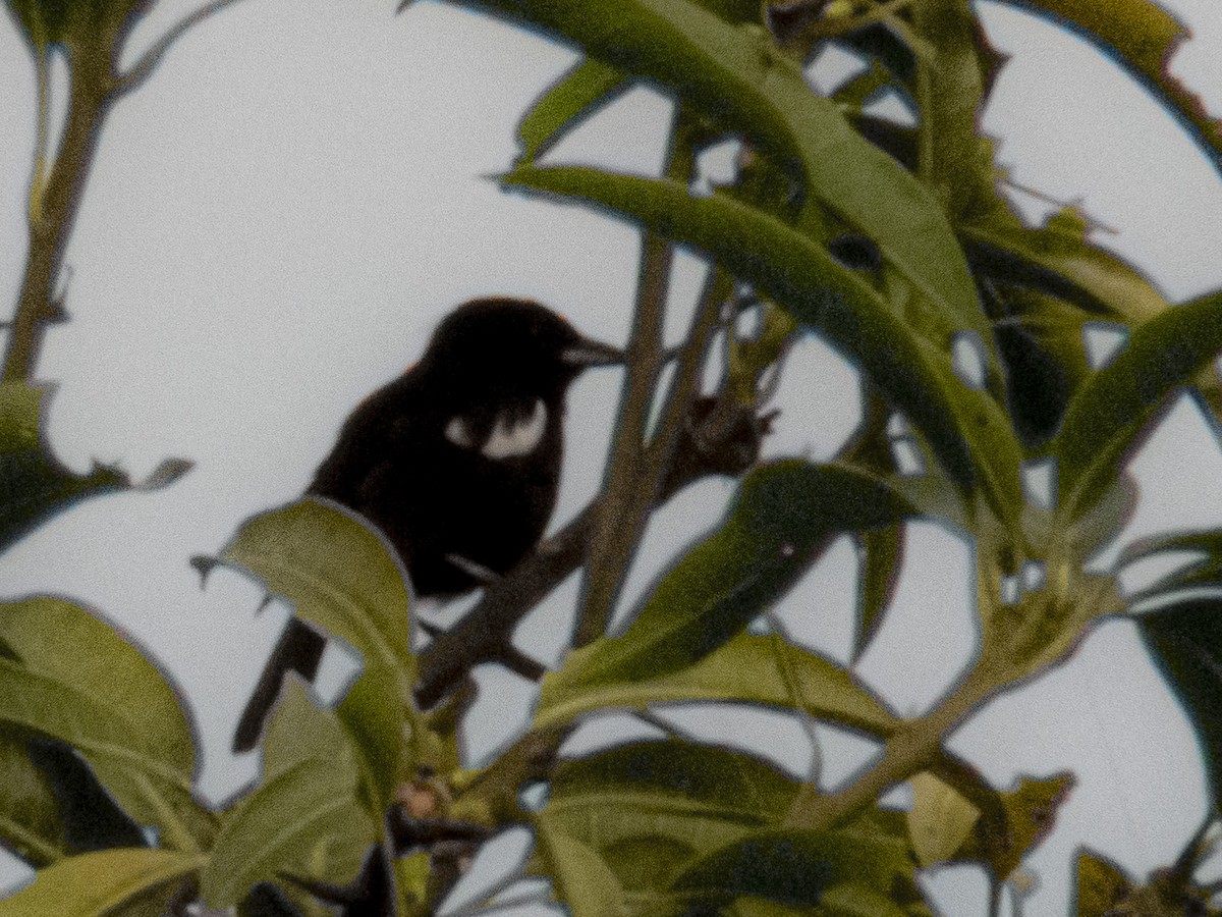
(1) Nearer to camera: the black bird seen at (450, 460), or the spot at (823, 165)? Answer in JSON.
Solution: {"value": "spot at (823, 165)"}
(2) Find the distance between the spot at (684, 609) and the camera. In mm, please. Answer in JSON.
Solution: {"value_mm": 333}
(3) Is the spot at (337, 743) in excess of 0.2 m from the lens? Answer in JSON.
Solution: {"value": true}
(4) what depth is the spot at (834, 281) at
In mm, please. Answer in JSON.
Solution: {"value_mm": 330}
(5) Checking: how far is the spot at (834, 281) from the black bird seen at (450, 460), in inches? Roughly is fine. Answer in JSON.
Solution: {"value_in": 10}
